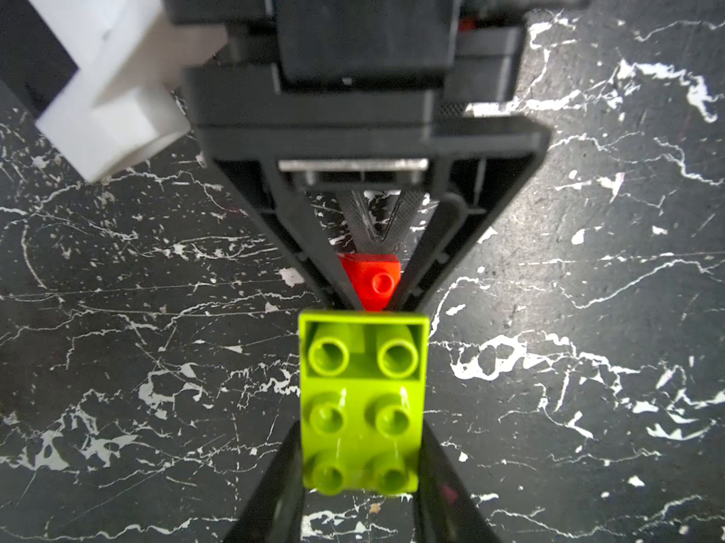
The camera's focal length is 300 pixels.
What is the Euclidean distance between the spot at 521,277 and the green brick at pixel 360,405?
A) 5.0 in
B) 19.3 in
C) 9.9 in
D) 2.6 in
A
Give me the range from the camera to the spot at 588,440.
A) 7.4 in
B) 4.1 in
A
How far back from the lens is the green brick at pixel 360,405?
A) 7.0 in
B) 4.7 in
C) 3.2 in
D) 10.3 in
C
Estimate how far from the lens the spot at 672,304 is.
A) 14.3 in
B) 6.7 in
B
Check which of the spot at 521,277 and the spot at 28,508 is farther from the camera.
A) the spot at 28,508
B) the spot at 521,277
A
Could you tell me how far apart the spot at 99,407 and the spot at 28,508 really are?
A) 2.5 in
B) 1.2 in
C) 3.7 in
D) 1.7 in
C
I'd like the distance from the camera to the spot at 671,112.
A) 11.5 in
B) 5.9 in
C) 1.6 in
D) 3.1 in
B
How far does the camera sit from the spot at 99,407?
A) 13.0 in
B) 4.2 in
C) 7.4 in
C
